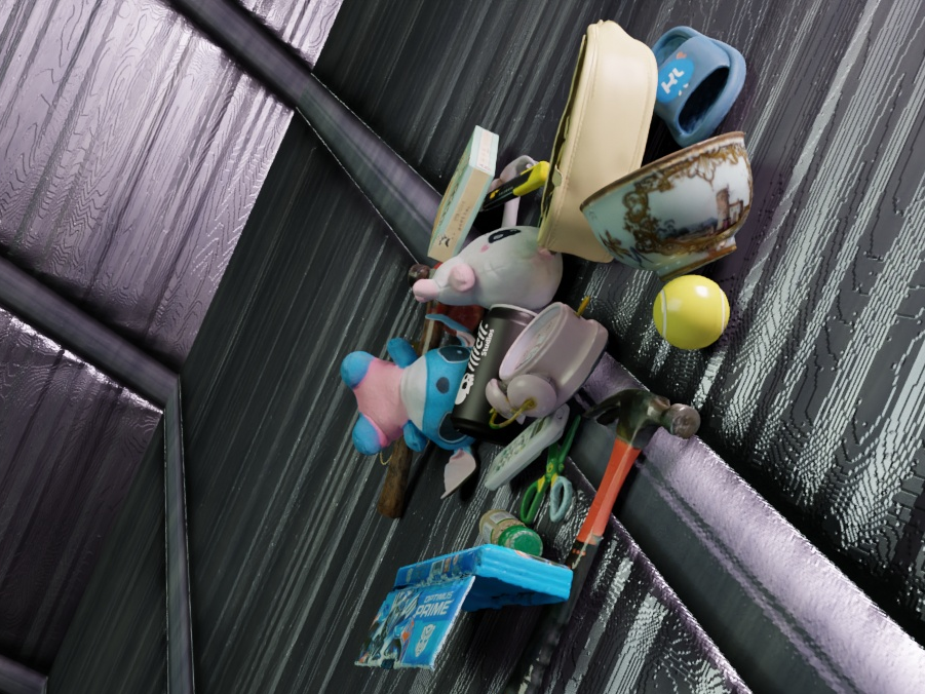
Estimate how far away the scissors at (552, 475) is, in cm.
95.6
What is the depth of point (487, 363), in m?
1.02
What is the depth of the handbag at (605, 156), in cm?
101.4
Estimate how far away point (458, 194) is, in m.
1.30
